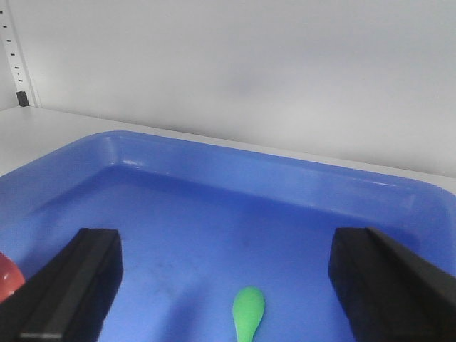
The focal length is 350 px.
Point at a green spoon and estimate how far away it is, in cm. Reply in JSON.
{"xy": [249, 301], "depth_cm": 19.2}
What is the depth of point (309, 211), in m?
0.27
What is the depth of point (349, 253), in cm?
9.4
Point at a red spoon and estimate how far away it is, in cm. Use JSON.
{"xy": [11, 278], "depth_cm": 19.6}
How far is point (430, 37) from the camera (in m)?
0.29
